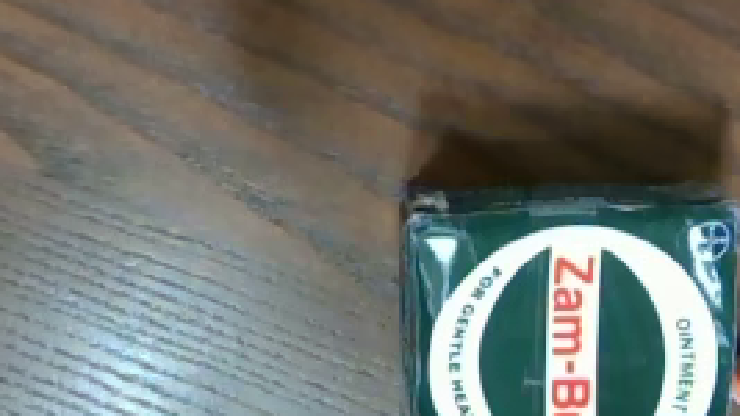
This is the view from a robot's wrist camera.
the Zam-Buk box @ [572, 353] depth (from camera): 0.180 meters
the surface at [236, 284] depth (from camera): 0.203 meters
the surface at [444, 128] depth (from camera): 0.198 meters
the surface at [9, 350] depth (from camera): 0.205 meters
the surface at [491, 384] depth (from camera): 0.181 meters
